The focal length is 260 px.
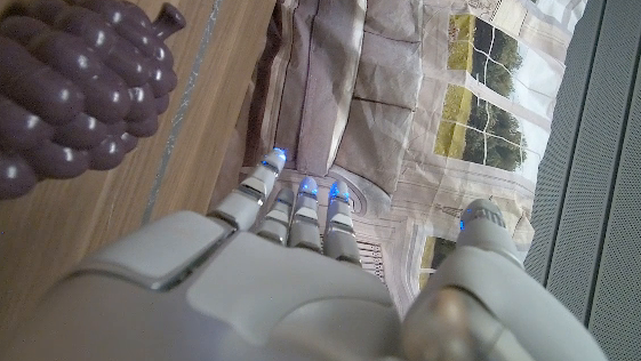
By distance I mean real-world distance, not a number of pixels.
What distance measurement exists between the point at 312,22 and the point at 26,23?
571 millimetres

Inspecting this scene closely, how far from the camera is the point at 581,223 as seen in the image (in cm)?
115.2

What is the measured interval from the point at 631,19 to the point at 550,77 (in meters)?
1.167

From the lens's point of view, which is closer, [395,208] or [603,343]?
[395,208]

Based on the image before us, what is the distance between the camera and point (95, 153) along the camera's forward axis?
0.136 meters

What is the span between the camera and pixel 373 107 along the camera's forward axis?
589 millimetres

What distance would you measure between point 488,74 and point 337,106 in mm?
390

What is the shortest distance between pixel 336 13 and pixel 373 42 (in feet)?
0.354

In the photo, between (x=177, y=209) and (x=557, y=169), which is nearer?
(x=177, y=209)

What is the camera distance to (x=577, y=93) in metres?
1.262

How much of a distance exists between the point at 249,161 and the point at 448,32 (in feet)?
1.806

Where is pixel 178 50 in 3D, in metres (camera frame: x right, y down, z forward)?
(-0.143, -0.121, 0.271)

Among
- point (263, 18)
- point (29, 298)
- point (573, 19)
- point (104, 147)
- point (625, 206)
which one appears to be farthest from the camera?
point (625, 206)

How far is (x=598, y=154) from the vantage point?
120.1 centimetres

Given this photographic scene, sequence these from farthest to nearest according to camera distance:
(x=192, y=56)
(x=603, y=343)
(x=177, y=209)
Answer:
(x=603, y=343), (x=177, y=209), (x=192, y=56)

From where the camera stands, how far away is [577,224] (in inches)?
45.60

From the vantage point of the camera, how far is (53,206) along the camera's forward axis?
179mm

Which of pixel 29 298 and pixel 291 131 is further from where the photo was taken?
pixel 291 131

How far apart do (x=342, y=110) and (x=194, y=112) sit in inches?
13.48

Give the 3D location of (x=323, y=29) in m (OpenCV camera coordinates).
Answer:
(0.010, -0.320, 0.596)

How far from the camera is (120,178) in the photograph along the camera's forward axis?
0.786 ft

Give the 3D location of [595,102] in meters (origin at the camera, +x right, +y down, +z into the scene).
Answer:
(1.407, -0.368, 1.250)

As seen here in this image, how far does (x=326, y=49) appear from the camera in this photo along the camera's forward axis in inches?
23.60
